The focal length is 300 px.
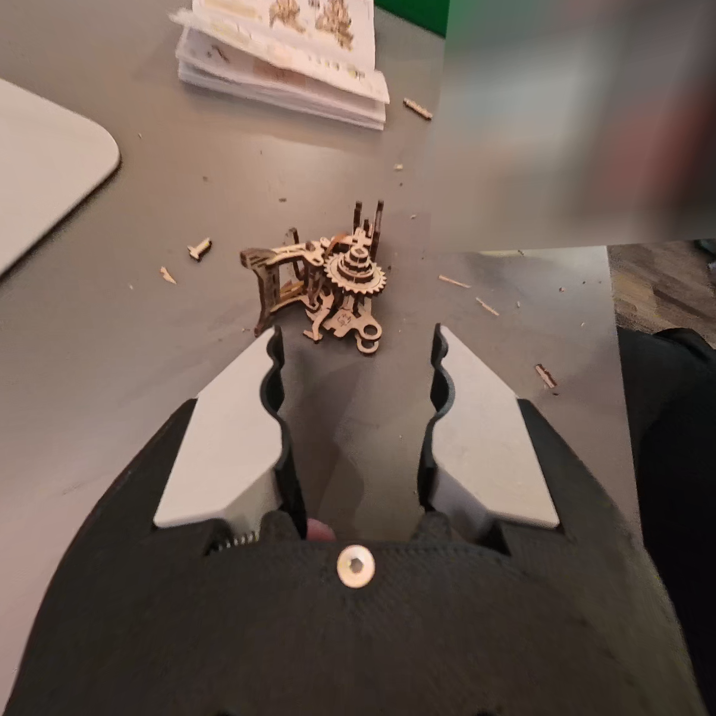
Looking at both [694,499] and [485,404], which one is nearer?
[485,404]

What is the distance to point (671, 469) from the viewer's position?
0.207 metres

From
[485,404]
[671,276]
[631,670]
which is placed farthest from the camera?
[671,276]

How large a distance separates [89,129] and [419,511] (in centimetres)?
29.9

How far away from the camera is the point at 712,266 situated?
1.808m

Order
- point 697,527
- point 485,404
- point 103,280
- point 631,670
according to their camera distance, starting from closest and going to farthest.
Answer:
point 631,670
point 485,404
point 103,280
point 697,527

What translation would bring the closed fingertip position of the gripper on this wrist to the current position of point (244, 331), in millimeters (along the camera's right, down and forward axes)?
(-64, 1, 18)

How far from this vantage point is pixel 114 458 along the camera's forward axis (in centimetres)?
13.2

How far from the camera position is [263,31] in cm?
26.6

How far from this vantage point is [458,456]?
0.072 m

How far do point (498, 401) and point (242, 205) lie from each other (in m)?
0.200

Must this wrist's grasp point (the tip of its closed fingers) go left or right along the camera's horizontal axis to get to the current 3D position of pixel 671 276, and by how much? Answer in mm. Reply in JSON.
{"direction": "right", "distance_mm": 1733}

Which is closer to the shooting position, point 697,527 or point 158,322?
point 158,322

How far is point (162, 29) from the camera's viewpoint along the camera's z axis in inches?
9.48

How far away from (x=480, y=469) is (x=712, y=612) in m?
0.219

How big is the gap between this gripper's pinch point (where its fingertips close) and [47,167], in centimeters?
19.7

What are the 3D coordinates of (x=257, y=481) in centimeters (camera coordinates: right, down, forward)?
(-2.2, 2.7, 6.6)

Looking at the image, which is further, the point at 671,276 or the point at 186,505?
the point at 671,276

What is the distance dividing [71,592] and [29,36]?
0.344 metres

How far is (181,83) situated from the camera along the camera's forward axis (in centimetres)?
22.6

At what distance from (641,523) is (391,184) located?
308 mm

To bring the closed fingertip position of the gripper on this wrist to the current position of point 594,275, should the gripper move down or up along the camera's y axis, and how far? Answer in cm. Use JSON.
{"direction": "up", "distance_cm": 6.3}

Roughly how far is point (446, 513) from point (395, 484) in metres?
0.097

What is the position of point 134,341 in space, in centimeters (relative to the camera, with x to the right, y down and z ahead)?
(-11.3, -0.9, 15.2)

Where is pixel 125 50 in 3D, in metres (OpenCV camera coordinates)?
(-0.172, -0.228, 0.222)

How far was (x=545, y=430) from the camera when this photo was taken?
7.9 centimetres

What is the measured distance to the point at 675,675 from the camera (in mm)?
41
